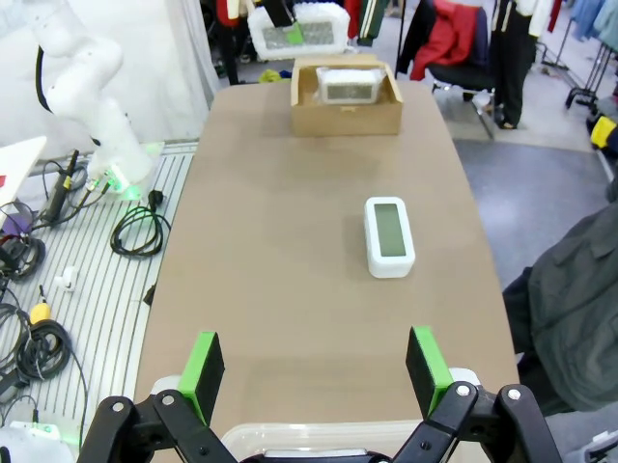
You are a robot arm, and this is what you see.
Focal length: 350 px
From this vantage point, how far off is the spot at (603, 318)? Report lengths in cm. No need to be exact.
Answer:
About 43 cm
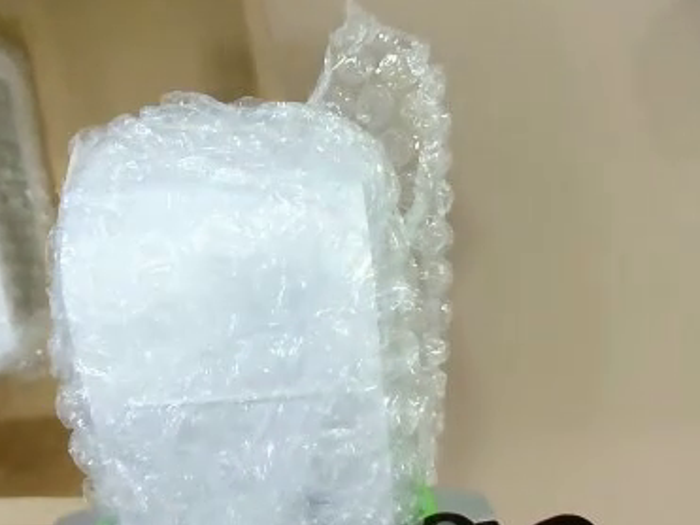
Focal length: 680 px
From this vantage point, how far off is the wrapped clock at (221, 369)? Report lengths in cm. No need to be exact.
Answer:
About 9 cm
